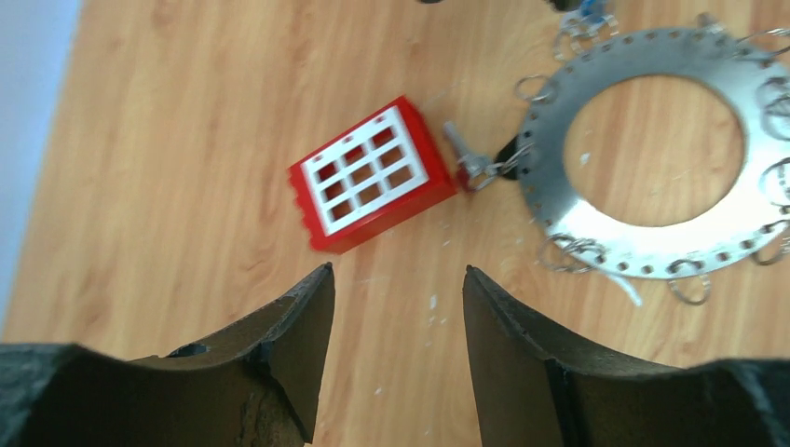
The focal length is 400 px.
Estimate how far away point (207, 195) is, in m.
0.349
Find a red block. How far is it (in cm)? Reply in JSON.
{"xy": [374, 177], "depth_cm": 24.7}
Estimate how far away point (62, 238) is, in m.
0.425
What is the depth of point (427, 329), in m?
0.257
